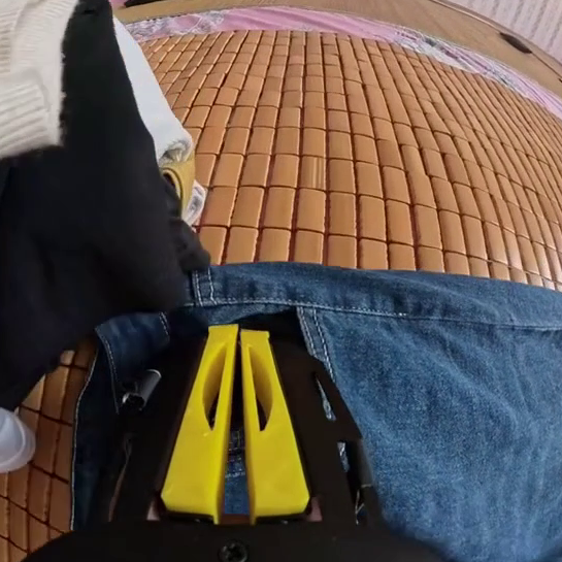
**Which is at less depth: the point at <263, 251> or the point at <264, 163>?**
The point at <263, 251>.

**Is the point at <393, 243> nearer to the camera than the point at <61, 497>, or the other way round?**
The point at <61, 497>.

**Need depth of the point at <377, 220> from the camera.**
About 24.1 cm.

